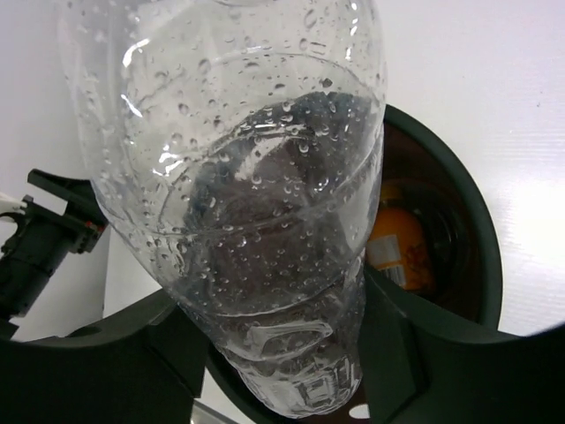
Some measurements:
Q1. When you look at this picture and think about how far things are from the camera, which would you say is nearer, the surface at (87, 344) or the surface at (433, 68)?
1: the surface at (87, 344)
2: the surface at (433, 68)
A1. 1

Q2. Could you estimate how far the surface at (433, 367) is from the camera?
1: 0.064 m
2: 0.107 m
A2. 1

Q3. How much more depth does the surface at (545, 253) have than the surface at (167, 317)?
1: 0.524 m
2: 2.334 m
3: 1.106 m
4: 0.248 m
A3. 4

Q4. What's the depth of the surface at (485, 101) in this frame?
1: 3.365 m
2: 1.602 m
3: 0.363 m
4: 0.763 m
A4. 3

